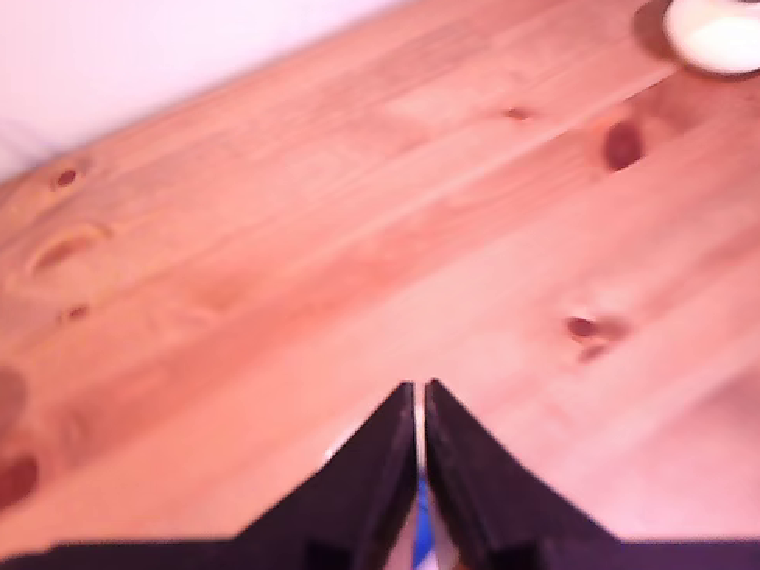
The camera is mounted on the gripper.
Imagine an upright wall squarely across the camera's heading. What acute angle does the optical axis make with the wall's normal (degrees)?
57
